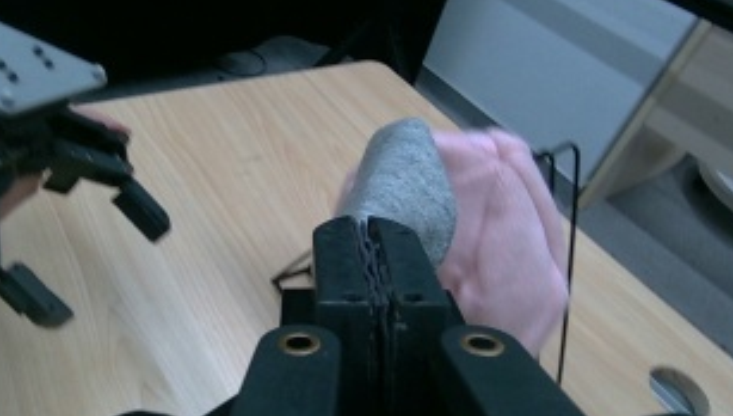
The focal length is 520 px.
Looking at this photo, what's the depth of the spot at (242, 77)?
1.75 m
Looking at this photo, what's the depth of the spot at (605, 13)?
1.42 m
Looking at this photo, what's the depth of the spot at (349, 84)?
0.71 m
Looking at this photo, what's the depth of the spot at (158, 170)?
0.50 m
